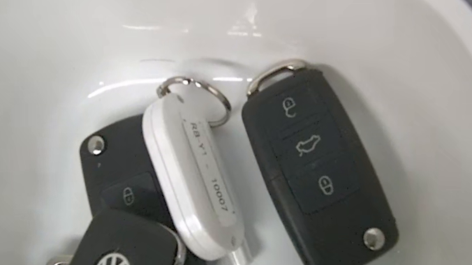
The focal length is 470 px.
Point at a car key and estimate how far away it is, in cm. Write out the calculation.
Pixel: (332, 204)
Edges: (268, 190), (362, 145)
Span in pixels = √((362 − 268)² + (190 − 145)²) = 104 px
True span ≈ 3.4 cm
Depth = focal length × true span ÷ span in pixels = 470 × 3.4 ÷ 104 = 15.4 cm
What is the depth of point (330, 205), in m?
0.151
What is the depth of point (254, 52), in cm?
16.4
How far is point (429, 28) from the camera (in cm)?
11.1
